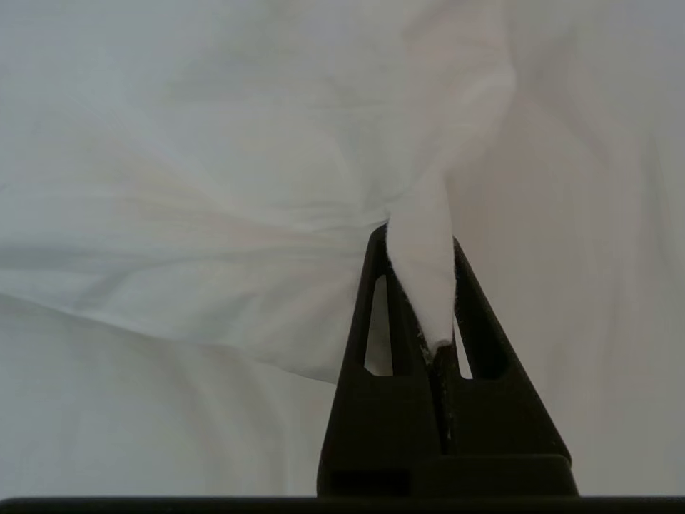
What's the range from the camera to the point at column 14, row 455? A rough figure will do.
Roughly 222 mm
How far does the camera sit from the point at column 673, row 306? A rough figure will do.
Roughly 193 mm
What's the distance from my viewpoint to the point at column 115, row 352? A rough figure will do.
Roughly 225 mm
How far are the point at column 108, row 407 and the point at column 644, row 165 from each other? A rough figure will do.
Roughly 275 mm
